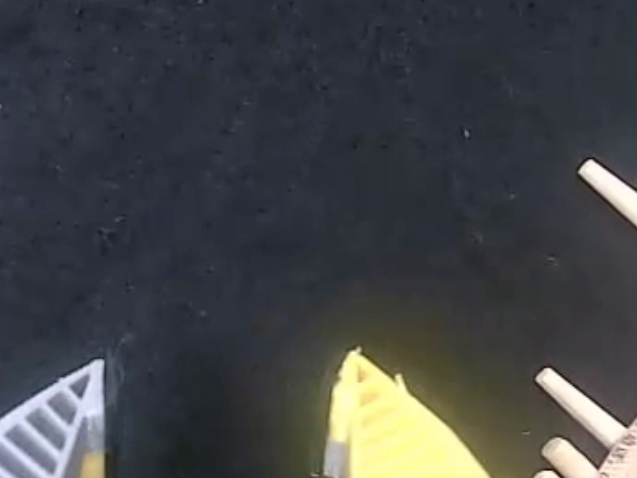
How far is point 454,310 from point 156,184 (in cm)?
6.6

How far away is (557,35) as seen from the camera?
196 mm

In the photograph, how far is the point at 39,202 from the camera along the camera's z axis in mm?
153

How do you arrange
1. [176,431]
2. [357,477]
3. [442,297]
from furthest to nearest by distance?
1. [442,297]
2. [176,431]
3. [357,477]

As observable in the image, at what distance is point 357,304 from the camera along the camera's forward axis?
16.9 centimetres

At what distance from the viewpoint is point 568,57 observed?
7.69 inches

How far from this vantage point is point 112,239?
156 mm

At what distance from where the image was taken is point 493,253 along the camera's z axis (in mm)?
180

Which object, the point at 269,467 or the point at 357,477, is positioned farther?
the point at 269,467

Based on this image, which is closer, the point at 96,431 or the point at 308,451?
the point at 96,431

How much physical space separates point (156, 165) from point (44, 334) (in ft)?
0.129

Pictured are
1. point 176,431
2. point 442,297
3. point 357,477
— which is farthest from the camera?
point 442,297

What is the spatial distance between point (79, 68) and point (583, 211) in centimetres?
11.0

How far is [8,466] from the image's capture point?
97mm

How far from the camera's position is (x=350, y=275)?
6.69 inches

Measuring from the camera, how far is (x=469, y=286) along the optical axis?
17.7 centimetres

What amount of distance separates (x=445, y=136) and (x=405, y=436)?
0.087m

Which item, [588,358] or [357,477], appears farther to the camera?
[588,358]

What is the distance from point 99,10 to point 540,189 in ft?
0.327

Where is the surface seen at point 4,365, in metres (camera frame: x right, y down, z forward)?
(-0.057, 0.023, 0.146)

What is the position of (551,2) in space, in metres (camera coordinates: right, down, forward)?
(0.051, -0.052, 0.197)

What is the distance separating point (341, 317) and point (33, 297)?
0.060 m

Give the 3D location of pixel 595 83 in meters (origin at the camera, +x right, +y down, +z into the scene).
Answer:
(0.060, -0.034, 0.196)
